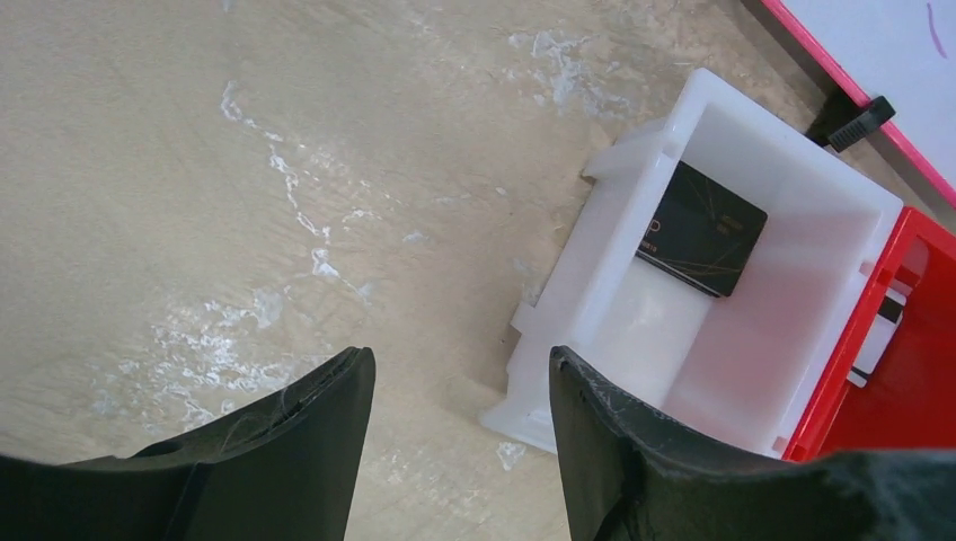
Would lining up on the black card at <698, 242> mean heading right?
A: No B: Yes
B

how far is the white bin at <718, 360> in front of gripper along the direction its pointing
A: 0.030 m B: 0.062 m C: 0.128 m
B

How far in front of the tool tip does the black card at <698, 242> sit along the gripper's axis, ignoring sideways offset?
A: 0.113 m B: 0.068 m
A

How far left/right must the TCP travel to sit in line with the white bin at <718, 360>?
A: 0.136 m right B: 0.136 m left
A

